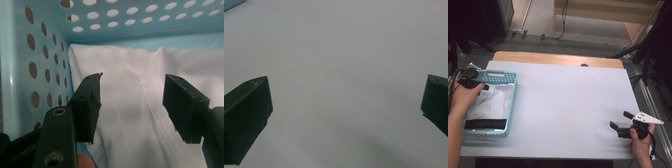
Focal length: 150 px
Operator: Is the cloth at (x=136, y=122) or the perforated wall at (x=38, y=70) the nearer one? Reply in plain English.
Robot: The closer one is the perforated wall.
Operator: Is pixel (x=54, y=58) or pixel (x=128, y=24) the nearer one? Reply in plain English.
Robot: The closer one is pixel (x=54, y=58).
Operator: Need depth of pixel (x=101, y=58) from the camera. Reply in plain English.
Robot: I'd estimate 0.131 metres.
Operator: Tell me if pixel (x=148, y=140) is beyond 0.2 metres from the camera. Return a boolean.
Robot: False
